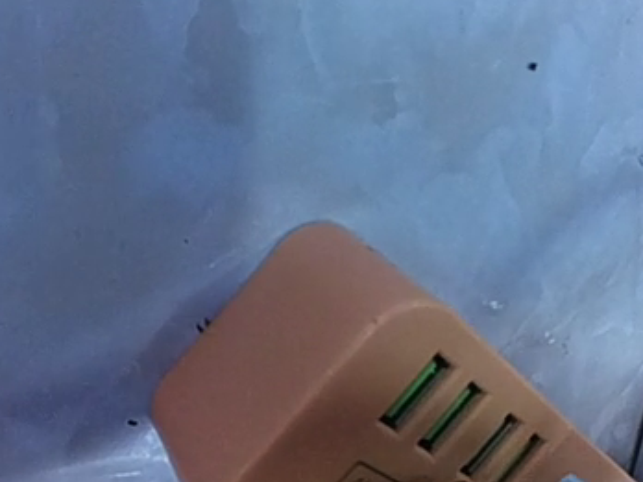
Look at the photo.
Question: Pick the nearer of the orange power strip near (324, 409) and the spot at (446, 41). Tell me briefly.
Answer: The orange power strip near (324, 409) is nearer the lens.

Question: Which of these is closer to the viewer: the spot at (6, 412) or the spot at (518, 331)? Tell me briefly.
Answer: The closer one is the spot at (6, 412).

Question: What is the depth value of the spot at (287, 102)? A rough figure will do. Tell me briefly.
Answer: Its depth is about 0.10 m.

